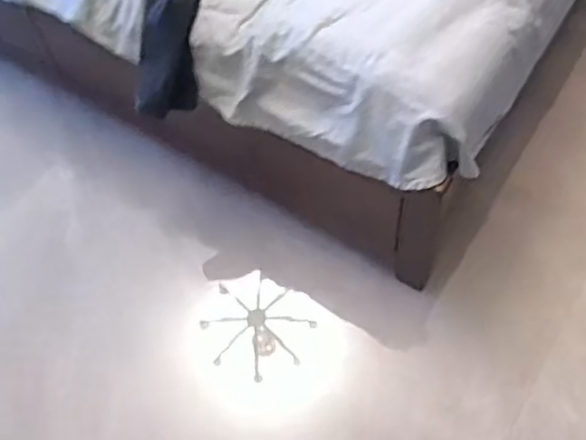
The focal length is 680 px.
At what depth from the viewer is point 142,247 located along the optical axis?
1.600 meters

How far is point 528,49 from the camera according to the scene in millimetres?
1283

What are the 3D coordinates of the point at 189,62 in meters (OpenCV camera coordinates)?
(-0.192, -0.296, 1.287)

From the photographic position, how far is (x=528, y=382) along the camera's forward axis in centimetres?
133.0

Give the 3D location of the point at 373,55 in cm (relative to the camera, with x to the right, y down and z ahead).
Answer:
(13.4, -26.9, 110.5)

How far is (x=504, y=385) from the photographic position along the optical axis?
1347 mm

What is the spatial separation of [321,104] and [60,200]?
82.8cm

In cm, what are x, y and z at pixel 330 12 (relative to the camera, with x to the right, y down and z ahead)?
(6.6, -35.5, 115.8)

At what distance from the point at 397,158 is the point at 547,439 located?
638 mm

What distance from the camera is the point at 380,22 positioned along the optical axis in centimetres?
112.5

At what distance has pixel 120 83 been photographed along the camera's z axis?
5.324 feet

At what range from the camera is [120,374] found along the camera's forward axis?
146.8 centimetres

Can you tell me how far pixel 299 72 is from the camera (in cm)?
117.0

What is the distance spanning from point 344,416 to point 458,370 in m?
0.253

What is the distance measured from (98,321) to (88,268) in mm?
132

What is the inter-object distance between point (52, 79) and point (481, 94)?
1096 millimetres

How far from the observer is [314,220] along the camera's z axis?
5.135ft

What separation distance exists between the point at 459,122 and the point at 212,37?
1.527ft
